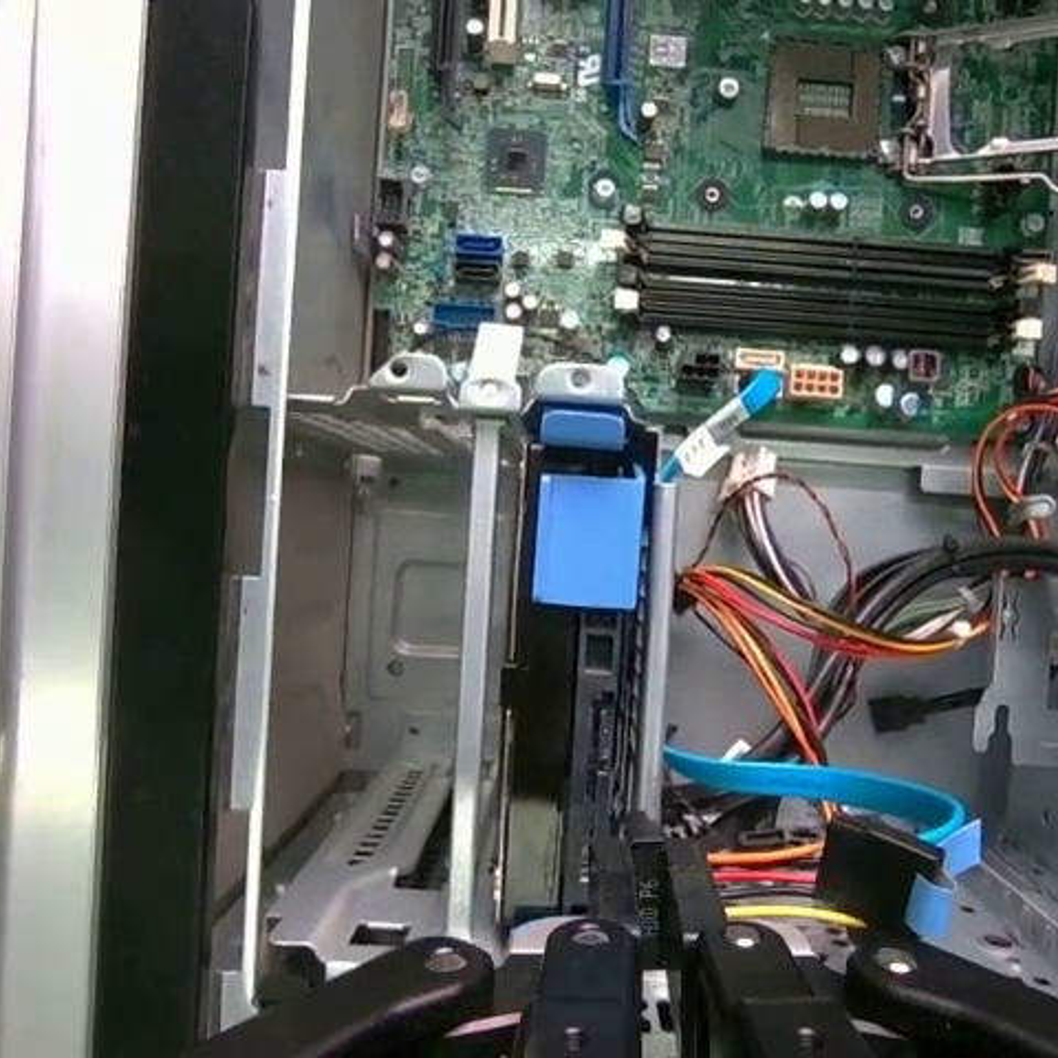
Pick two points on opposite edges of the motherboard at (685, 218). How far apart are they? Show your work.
Physical size ≈ 24.7 cm
Opposite edges: (373, 218), (1048, 218)
Size in pixels = 1048 − 373 = 675 px
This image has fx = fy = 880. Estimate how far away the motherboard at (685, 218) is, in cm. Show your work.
Depth = focal length × physical size ÷ size in pixels = 880 × 24.7 ÷ 675 = 32.2 cm
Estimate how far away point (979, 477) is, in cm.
31.0
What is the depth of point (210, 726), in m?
0.159
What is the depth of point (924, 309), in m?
0.317
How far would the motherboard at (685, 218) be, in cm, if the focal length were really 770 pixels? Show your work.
Depth = focal length × physical size ÷ size in pixels = 770 × 24.7 ÷ 675 = 28.2 cm
